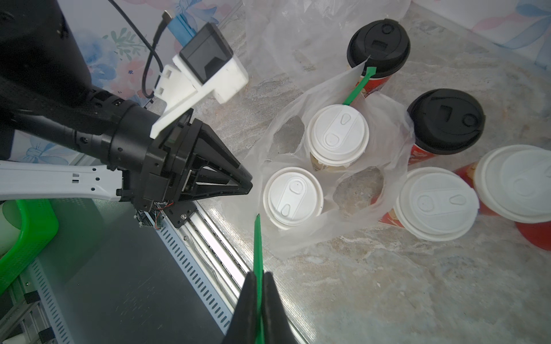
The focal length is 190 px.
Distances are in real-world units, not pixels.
I'm wondering how far pixel (39, 105) is from pixel (156, 143).

about 8 centimeters

Which is the far one, pixel (149, 195) or pixel (491, 228)?

pixel (491, 228)

Taking depth into account, what's the distance between pixel (491, 228) and pixel (83, 298)?

about 95 centimeters

Estimate, in the real 3D scene, the distance from pixel (113, 301) to pixel (149, 195).

about 52 centimeters

In this picture, how far from the camera is pixel (39, 105)?

about 14 centimeters

Of the two, pixel (83, 298) and pixel (156, 143), which is closest to the camera?

pixel (156, 143)

Give the depth of pixel (66, 322) relative to the camera.

about 50 centimeters

